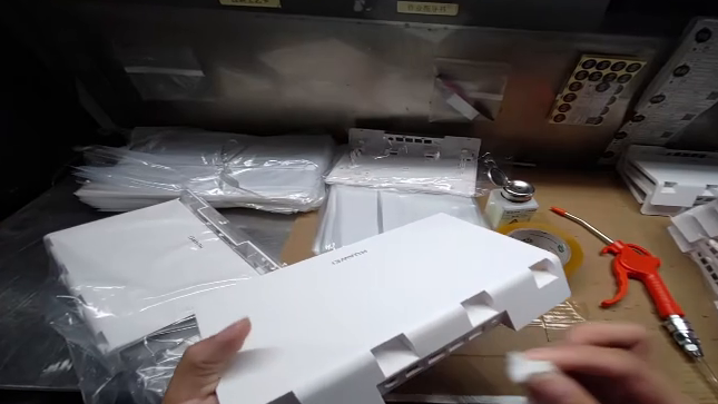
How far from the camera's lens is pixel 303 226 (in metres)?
0.517

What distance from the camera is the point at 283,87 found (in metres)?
0.780

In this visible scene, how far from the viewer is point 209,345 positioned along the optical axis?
0.178 metres

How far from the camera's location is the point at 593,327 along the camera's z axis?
0.473ft

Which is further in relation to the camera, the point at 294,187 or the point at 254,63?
the point at 254,63

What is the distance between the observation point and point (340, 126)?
0.656 m

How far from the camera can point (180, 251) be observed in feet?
1.372

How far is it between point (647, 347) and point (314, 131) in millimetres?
627

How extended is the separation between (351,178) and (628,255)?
0.416 m

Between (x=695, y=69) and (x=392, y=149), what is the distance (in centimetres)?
45.0

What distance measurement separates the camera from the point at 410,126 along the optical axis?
661 millimetres

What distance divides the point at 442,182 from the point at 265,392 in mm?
413

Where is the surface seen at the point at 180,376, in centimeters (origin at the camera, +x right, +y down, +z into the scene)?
(-8.4, 11.1, 17.5)

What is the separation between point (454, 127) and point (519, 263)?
48.3cm

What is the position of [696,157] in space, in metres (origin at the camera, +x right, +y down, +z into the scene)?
(0.598, -0.109, 0.530)

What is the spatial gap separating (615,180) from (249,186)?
2.015ft

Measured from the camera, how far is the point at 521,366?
0.429 ft

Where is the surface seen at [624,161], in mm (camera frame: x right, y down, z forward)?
(478, -101, 564)

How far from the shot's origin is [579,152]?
588 millimetres
